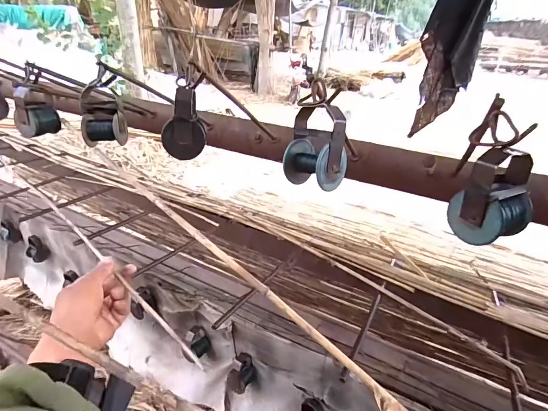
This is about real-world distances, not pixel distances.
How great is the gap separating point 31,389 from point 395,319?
2.366 ft

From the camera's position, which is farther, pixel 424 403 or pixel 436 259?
pixel 436 259

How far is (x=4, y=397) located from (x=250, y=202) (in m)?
2.402

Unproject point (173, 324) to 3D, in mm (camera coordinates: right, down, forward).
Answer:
(-247, 293, 813)

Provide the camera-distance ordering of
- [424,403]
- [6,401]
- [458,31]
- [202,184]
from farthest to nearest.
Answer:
[202,184] → [458,31] → [424,403] → [6,401]

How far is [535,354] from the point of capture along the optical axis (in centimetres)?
69.5

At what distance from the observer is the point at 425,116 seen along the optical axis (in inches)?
84.76

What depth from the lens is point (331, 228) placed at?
7.489 ft

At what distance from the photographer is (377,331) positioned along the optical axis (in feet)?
2.642

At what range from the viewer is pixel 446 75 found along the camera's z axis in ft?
6.318

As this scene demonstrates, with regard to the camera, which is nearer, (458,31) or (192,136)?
(192,136)

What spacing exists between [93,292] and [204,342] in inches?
18.69

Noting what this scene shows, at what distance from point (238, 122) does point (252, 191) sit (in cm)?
216.7

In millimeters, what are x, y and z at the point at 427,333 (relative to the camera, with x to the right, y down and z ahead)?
(342, 287, 735)

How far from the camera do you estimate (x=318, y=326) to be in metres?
0.604

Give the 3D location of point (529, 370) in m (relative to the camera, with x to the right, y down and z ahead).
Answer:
(0.576, 0.372, 0.742)

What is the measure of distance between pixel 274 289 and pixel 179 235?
0.348m

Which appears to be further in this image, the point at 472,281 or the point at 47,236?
the point at 47,236

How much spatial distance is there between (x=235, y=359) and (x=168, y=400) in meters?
0.578

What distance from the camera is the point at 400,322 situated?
0.774m

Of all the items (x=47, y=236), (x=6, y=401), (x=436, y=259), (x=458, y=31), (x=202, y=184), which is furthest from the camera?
(x=202, y=184)

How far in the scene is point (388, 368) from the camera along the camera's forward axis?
549 mm

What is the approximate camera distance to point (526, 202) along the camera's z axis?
26.8 centimetres
